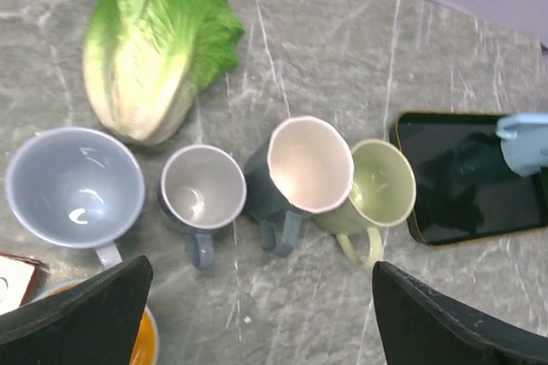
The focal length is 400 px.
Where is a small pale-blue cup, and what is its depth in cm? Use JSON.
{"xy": [73, 178], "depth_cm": 31.2}
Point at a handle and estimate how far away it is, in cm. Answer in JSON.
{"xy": [375, 251], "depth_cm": 38.2}
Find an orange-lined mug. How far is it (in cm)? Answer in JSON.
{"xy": [142, 362], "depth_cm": 24.8}
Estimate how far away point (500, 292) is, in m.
0.552
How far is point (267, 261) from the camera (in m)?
0.419
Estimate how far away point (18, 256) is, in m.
0.303
